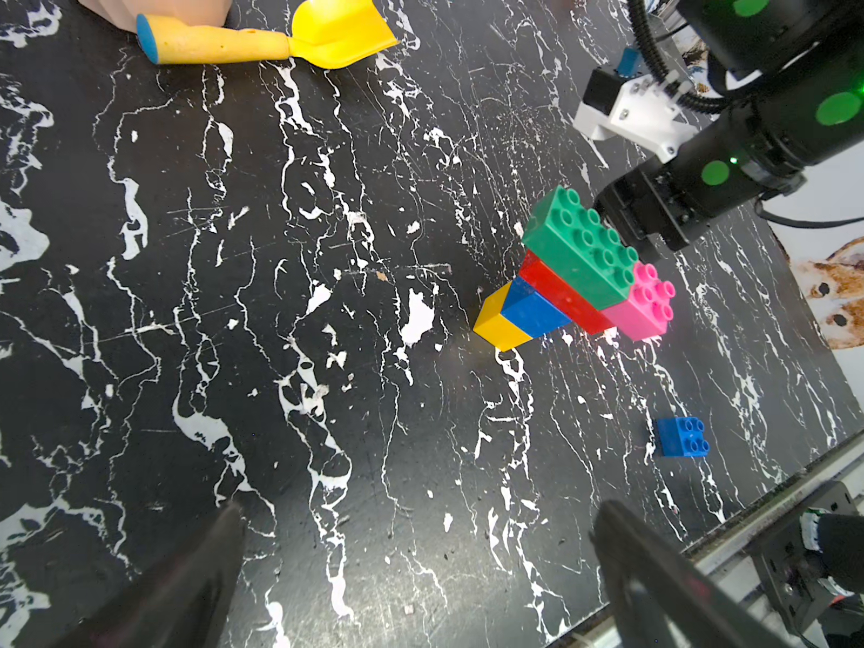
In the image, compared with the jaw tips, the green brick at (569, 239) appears higher.
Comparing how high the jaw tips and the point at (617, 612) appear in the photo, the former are higher.
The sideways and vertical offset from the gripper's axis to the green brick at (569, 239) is 7.6 cm right and 3.6 cm up.
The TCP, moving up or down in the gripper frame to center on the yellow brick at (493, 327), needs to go 4.3 cm down.
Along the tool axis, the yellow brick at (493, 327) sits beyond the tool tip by 17.9 cm.
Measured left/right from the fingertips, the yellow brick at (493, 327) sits 5.4 cm right.
